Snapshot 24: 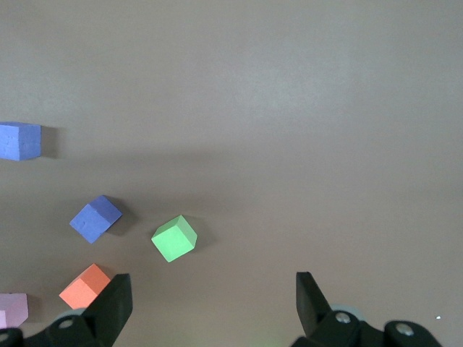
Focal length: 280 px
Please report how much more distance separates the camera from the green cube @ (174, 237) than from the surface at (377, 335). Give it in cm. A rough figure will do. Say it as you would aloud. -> Forty-three centimetres
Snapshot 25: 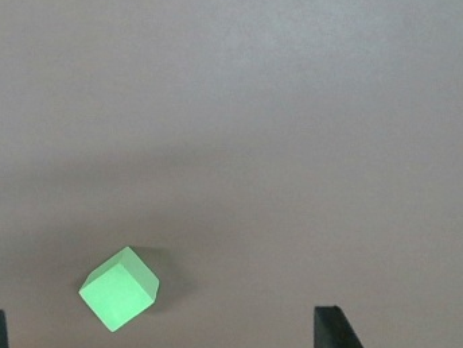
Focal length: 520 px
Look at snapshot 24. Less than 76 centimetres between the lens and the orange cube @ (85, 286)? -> Yes
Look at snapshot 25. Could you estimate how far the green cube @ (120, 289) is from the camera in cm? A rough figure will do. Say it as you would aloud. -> Fifty-seven centimetres
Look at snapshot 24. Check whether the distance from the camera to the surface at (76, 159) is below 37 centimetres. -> No
